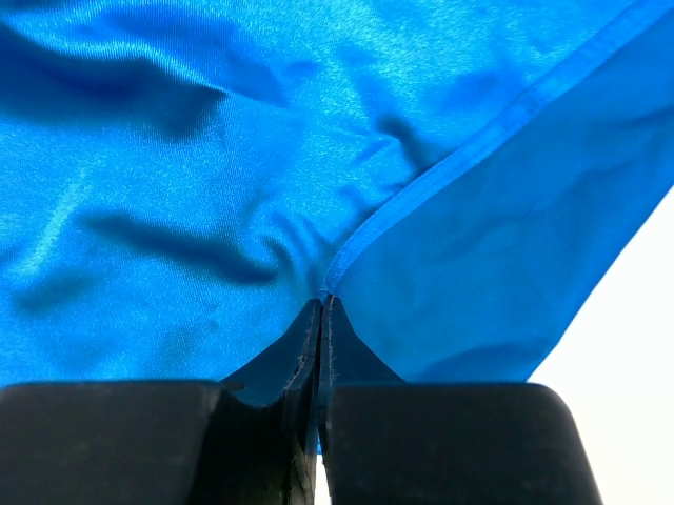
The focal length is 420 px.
The camera is separated from the spot at [541, 25] by 14.8 cm.
The camera is separated from the spot at [588, 153] by 16.2 cm.
The camera is separated from the spot at [111, 426] by 3.2 cm.
The camera is separated from the spot at [657, 472] by 20.3 cm.
The camera is separated from the spot at [628, 249] by 17.3 cm.
The camera is separated from the spot at [185, 322] by 16.5 cm.
The range from the camera to the spot at [316, 140] is 15.0 cm.
Taking depth into account, the spot at [541, 25] and the spot at [316, 140] are 9.1 cm apart.
